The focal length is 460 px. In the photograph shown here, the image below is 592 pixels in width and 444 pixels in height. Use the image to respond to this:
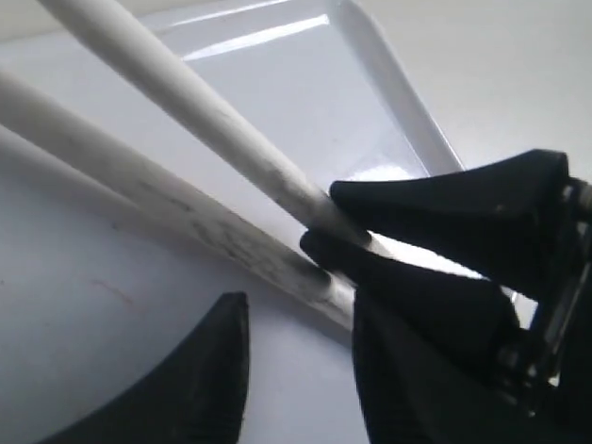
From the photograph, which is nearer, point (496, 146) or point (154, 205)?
point (154, 205)

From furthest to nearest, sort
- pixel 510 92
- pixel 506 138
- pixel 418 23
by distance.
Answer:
1. pixel 510 92
2. pixel 506 138
3. pixel 418 23

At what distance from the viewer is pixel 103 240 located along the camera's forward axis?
13.9cm

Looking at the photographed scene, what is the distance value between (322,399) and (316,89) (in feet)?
0.440

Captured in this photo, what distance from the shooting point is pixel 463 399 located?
7.2cm

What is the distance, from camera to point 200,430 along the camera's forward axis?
0.234 ft

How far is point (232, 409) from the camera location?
0.331ft

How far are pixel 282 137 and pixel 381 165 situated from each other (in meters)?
0.060

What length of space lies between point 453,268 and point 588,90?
0.344 meters

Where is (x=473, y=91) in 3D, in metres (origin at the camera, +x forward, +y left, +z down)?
(0.313, -0.120, -0.088)

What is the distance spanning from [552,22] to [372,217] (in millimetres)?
429

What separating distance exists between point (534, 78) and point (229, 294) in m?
0.368

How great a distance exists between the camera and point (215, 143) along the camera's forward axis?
12.5 cm

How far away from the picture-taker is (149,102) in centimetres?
16.1

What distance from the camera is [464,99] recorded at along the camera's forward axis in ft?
0.990

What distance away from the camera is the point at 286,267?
16.1cm

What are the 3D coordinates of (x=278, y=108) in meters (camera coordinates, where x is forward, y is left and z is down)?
(0.198, 0.008, -0.049)

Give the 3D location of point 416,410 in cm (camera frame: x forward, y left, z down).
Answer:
(6.9, -1.7, 2.7)

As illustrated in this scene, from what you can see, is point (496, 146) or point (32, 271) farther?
point (496, 146)

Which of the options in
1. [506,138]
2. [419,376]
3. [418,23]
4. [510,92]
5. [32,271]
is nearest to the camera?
[419,376]

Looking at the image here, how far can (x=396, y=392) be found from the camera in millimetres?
82

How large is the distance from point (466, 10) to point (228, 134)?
0.970 feet

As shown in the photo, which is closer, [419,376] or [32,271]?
[419,376]
